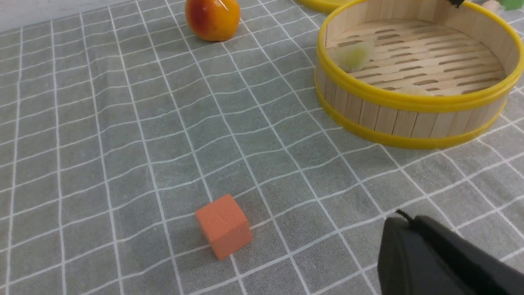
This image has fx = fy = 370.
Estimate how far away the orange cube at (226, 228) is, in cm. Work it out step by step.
Actual span ~ 4.9 cm
Opposite edges: (211, 202), (238, 249)
Span in pixels = sqrt((238 - 211)**2 + (249 - 202)**2) = 54 px
Distance = focal length * actual span / span in pixels = 370 * 4.9 / 54 = 33.6 cm
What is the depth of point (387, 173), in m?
0.381
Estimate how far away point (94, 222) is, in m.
0.365
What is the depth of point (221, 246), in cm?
31.4
